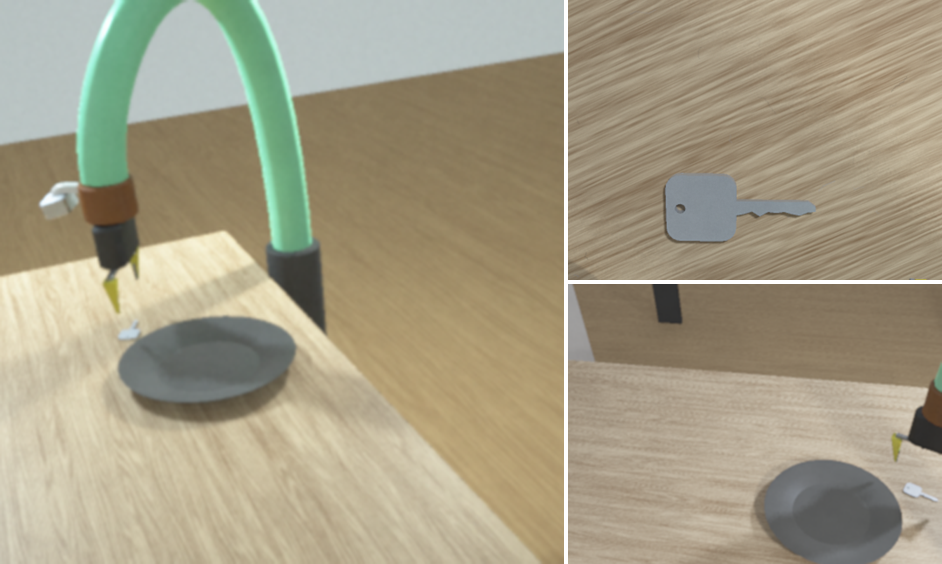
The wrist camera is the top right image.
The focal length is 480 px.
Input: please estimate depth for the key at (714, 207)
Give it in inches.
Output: ~7 inches
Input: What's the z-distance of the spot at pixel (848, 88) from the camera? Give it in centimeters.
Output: ~18 centimeters
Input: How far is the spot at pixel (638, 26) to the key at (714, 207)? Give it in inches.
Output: ~3 inches
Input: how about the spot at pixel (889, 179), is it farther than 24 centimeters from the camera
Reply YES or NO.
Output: NO
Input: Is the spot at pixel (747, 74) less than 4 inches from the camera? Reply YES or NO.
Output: NO
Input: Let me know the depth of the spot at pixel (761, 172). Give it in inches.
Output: ~7 inches
